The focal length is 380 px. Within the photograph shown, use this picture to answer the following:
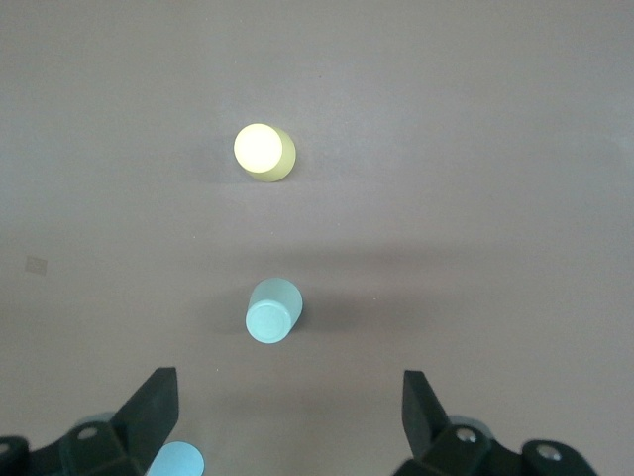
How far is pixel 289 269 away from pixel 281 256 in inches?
0.85

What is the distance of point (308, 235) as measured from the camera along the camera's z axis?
54.1 cm

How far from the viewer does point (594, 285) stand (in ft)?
1.780

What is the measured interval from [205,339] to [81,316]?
186 millimetres

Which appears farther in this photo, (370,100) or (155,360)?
(155,360)

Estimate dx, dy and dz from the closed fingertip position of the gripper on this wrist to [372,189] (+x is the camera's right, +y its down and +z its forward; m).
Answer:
(0.085, -0.128, 0.367)

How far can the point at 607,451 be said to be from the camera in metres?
0.575

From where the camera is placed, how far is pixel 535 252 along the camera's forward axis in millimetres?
538

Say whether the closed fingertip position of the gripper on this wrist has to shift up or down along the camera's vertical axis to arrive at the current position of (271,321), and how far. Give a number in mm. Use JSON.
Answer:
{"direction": "down", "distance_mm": 42}

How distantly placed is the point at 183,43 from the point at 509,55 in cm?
43.5

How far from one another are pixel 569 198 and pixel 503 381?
0.279m

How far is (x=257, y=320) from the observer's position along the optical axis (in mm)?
474

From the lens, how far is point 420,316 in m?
0.553

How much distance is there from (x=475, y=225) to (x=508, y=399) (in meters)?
0.267

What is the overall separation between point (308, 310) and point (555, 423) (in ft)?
1.343

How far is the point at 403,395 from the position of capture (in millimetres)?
151

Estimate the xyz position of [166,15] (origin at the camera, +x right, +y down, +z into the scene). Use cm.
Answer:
(-20.3, -29.8, 50.5)

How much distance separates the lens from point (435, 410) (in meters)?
0.118

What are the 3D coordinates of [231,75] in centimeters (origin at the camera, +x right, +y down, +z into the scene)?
(-11.9, -22.0, 51.4)

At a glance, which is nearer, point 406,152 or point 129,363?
point 406,152

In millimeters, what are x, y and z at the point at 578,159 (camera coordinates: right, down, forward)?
(354, -110, 520)

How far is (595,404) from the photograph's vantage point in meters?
0.566

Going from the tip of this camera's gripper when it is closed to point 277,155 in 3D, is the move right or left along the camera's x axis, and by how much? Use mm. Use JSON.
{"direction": "left", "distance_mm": 37}

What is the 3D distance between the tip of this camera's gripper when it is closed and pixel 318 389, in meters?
0.438

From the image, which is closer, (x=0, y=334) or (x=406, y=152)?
(x=406, y=152)
